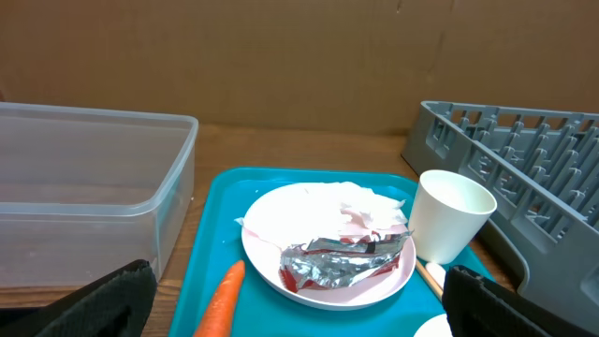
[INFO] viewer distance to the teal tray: 25.8 cm
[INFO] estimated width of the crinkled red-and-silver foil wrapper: 4.1 cm
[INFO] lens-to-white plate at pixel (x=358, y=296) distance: 27.7 cm
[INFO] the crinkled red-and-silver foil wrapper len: 11.1 cm
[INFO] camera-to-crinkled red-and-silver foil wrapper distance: 27.2 cm
